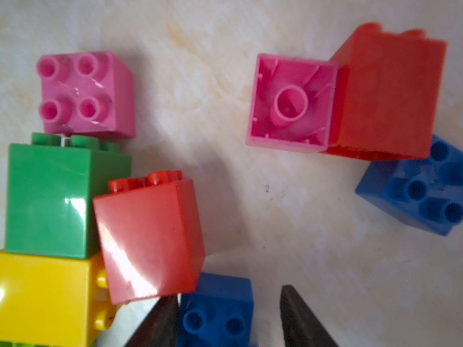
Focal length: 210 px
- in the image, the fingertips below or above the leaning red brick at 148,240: Below
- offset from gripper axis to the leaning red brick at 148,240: Left by 3.1 cm / up by 3.3 cm
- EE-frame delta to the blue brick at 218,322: Left by 0.5 cm / down by 0.3 cm / back by 0.7 cm
